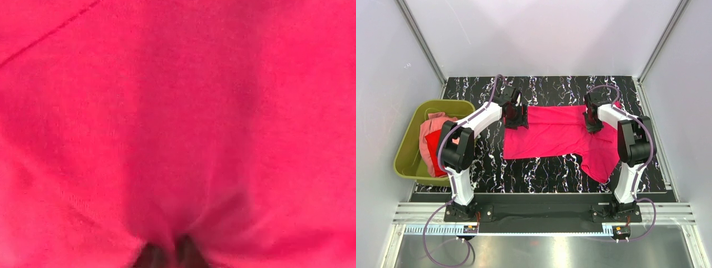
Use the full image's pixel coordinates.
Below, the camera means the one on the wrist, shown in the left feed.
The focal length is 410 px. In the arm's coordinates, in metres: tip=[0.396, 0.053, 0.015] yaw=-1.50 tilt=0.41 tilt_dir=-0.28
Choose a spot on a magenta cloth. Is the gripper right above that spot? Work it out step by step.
Magenta cloth: at (149, 71)
Going straight down, the gripper lands at: (169, 244)
Gap right in the picture ≈ -0.006 m
Gap up in the picture ≈ 0.063 m
Picture right, in the arm's axes = (cos(yaw), sin(yaw)) = (cos(-1.50), sin(-1.50)) = (0.071, -0.997)
Picture up, in the arm's axes = (-sin(yaw), cos(yaw)) = (0.997, 0.071)
Move = gap right * picture right + gap up * picture up = -0.006 * (0.071, -0.997) + 0.063 * (0.997, 0.071) = (0.062, 0.010) m
Target = tip + move = (0.396, 0.053) + (0.062, 0.010) = (0.458, 0.063) m
Distance to move = sqrt(0.062^2 + 0.010^2) = 0.063 m
Lined up (within 0.02 m)? 0.063 >= 0.02, so no
